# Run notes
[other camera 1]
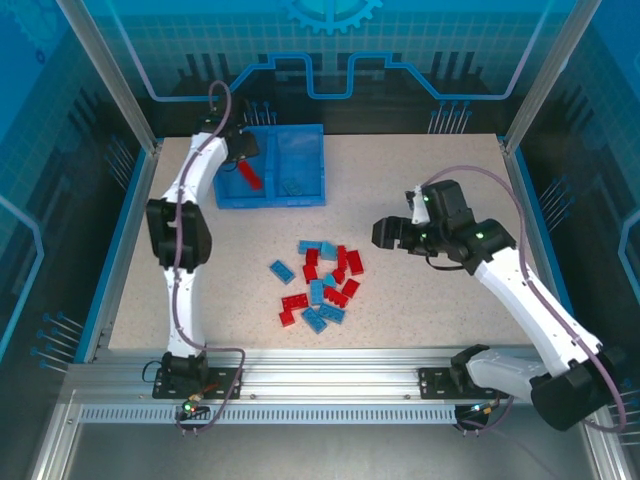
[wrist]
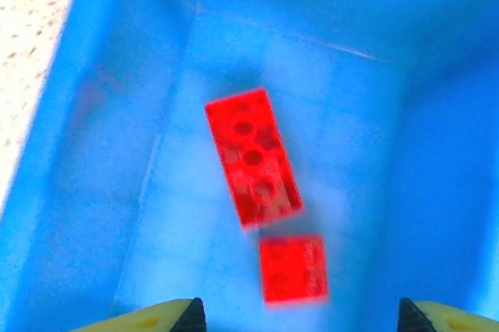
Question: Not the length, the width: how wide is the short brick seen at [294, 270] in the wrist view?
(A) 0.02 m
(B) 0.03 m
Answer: (B) 0.03 m

